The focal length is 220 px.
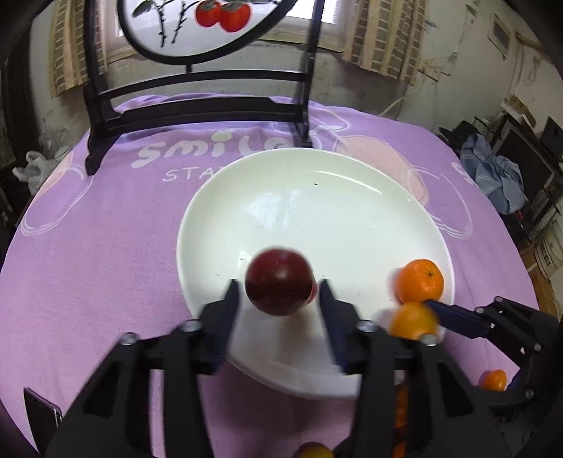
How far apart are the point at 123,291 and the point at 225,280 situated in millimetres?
95

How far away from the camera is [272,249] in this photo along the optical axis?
11.0 centimetres

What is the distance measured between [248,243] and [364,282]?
4.32 inches

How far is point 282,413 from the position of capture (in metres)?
0.112

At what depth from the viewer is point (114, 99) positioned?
0.645 metres

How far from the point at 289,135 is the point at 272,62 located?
662 millimetres

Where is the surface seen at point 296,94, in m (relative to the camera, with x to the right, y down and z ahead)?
(0.029, -0.217, 0.292)

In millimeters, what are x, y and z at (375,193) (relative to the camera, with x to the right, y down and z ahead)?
(119, -47, 241)

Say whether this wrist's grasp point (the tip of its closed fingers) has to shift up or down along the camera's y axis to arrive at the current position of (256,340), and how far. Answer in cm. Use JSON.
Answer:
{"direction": "down", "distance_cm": 4.0}

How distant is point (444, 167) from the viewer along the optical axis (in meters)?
0.336

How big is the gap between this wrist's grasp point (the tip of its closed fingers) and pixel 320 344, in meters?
0.058

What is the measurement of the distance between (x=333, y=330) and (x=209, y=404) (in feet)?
0.363

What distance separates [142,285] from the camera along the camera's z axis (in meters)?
0.155

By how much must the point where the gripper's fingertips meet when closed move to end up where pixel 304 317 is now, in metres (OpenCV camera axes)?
(0.020, 0.030, 0.024)

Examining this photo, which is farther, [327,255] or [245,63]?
[245,63]

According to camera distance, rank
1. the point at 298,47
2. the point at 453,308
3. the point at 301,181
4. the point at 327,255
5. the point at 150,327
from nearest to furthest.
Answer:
the point at 453,308, the point at 150,327, the point at 327,255, the point at 301,181, the point at 298,47

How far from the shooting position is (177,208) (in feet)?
0.680

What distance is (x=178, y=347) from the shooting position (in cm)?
6.3

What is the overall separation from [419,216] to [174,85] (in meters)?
0.988

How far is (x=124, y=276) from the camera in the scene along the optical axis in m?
0.156

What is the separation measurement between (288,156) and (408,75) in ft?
2.715

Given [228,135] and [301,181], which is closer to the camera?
[301,181]

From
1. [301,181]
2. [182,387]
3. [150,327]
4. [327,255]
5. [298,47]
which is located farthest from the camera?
[298,47]

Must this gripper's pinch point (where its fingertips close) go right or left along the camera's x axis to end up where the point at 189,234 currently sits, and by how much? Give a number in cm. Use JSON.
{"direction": "left", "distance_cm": 7.0}

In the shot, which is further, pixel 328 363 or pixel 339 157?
pixel 339 157

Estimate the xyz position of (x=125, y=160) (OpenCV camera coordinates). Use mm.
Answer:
(-229, -108, 254)

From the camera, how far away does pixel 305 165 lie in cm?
24.8
